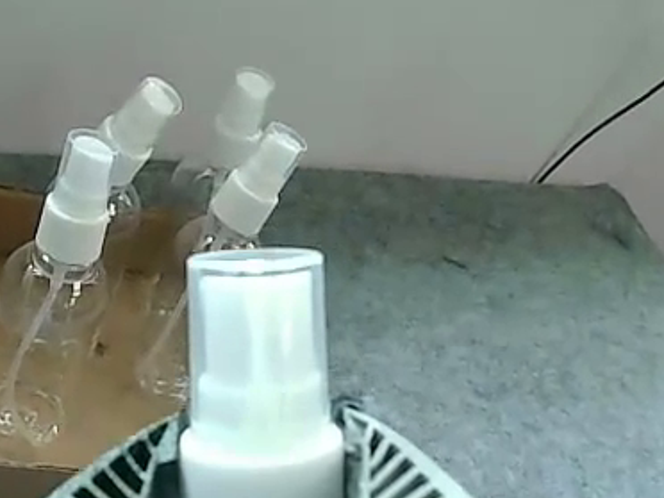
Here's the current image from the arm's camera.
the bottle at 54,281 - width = 4.1cm
